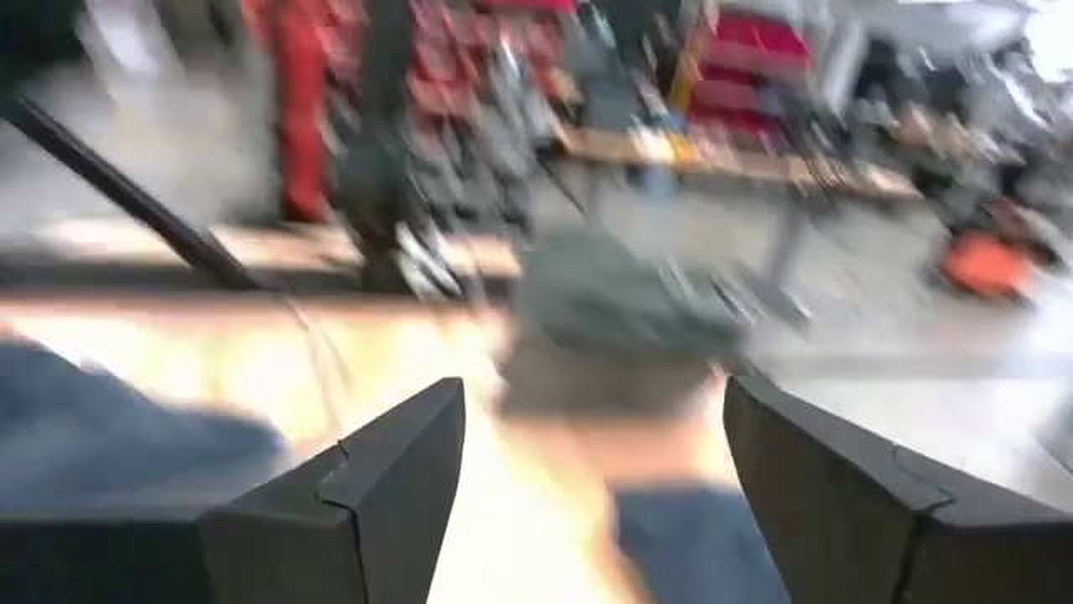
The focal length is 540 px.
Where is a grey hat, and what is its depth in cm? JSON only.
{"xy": [609, 301], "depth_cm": 41.2}
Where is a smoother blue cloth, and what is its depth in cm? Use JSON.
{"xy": [691, 539], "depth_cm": 30.6}
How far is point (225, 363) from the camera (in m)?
0.470
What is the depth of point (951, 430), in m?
2.130
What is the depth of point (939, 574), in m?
0.054
